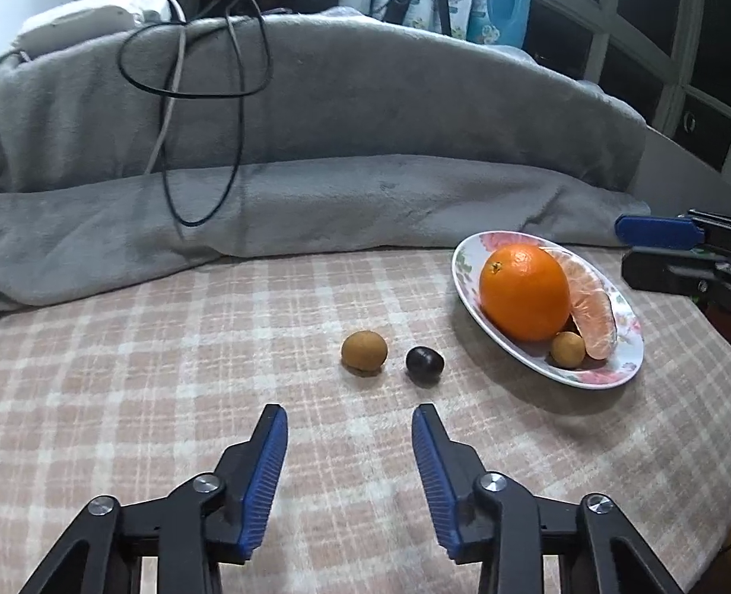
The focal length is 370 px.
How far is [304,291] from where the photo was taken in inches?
10.89

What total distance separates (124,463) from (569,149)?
1.739 ft

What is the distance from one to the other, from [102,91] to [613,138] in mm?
582

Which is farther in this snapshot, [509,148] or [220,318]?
[509,148]

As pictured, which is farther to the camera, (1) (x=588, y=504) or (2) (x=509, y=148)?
(2) (x=509, y=148)

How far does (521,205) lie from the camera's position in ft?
1.205

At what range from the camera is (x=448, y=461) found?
87 mm

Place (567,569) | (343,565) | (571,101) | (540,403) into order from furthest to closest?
(571,101) > (540,403) > (343,565) > (567,569)

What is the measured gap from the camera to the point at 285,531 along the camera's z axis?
0.143 metres

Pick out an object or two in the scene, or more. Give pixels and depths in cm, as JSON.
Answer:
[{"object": "dark plum-like fruit", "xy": [425, 363], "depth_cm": 21.7}, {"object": "folded grey blanket", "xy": [298, 168], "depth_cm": 28.8}, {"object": "floral plate", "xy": [617, 372], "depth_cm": 21.3}, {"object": "brown kiwi-like fruit", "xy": [364, 351], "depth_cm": 21.6}, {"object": "small tan fruit", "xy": [567, 348], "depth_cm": 22.7}]

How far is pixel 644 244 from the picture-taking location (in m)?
0.168

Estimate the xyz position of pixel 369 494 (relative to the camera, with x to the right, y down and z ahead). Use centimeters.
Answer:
(0.3, 9.9, 16.5)

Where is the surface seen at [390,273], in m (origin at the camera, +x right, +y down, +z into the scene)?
(0.021, -0.020, 0.307)

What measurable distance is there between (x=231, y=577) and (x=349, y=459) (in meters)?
0.089

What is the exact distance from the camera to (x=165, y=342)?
0.218 metres

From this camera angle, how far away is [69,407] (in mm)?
165

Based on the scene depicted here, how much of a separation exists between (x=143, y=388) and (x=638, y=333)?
37.1 cm

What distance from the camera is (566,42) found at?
1.002 m
